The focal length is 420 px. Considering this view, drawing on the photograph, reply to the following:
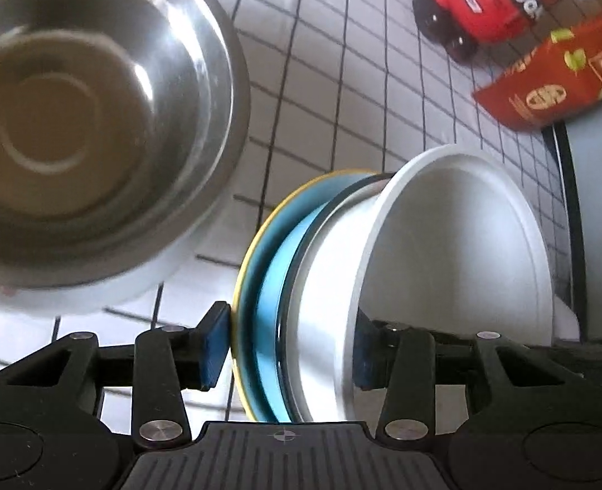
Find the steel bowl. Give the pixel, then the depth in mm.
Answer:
(53, 119), 171 mm

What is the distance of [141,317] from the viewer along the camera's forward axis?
0.619 feet

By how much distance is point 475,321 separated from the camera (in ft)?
0.628

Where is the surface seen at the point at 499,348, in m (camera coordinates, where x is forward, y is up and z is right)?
(0.085, -0.024, 0.045)

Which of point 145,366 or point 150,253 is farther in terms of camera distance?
point 150,253

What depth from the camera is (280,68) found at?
0.259 meters

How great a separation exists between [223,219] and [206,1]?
0.374 ft

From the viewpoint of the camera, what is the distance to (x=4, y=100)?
0.511 feet

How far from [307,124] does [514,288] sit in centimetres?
16.3

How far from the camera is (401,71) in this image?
1.114 feet

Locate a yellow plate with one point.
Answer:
[241,287]

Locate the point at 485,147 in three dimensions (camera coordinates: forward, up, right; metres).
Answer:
(0.401, 0.101, 0.199)

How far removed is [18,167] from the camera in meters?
0.159

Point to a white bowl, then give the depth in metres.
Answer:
(443, 259), 0.185 metres

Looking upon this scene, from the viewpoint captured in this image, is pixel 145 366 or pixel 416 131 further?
pixel 416 131

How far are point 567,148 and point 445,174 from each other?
454 millimetres

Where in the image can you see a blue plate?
[276,287]

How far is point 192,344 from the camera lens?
0.098m

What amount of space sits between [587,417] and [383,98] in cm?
30.1

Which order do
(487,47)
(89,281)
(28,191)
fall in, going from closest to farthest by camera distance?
(89,281), (28,191), (487,47)

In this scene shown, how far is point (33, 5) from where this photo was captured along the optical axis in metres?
0.148

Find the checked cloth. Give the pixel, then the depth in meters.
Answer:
(338, 24), 0.304 meters
